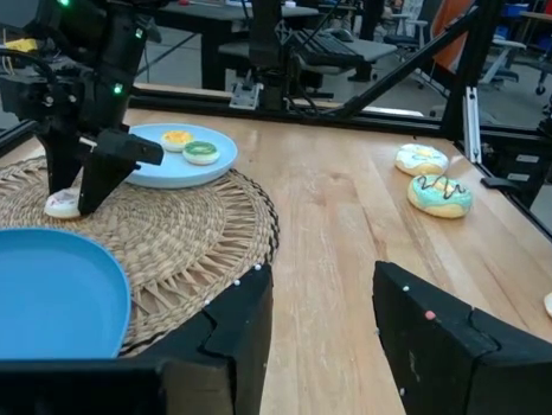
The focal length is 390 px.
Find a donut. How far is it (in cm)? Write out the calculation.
Location: (62, 204)
Edges: (45, 204), (77, 203)
Size in pixels = sqrt((77 - 45)^2 + (204 - 203)^2) = 32 px
Real size: about 3.1 cm
Distance from the camera = focal length * real size / size in pixels = 390 * 3.1 / 32 = 37.8 cm
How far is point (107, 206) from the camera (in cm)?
42.8
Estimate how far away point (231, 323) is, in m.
0.069
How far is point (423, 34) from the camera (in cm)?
470.3
